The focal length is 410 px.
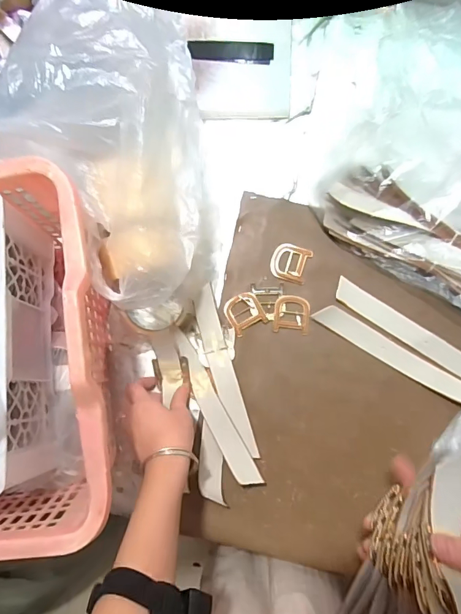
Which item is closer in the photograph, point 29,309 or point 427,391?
point 29,309

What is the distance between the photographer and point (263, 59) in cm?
58.5

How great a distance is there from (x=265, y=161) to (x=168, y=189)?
0.601 ft

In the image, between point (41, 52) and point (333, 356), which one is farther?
point (333, 356)

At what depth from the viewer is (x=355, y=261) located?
21.83 inches

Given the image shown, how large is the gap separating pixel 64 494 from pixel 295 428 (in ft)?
0.94

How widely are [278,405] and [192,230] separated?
25.2 centimetres

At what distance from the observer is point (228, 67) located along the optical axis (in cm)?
58.9

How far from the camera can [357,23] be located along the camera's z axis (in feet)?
1.98

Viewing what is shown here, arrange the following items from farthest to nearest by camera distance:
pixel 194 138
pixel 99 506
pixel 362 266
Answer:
1. pixel 362 266
2. pixel 194 138
3. pixel 99 506

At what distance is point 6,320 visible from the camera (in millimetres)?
402

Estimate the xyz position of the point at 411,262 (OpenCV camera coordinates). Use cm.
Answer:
(22.9, -5.6, 52.1)

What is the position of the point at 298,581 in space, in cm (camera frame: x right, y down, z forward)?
(8.6, 35.0, 52.4)

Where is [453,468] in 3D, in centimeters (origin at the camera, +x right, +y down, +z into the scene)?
(17.7, 12.8, 32.7)

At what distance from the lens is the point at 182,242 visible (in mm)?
464

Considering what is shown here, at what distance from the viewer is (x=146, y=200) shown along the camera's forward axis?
40.4 centimetres

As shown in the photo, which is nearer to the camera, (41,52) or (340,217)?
(41,52)

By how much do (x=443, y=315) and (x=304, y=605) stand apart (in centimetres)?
38.8

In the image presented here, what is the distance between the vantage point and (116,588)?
339 millimetres

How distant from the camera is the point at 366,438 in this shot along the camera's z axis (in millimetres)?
524

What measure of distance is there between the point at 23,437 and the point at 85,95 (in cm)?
35.3

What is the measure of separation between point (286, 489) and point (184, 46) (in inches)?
22.33

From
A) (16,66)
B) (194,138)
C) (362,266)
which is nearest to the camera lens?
(16,66)
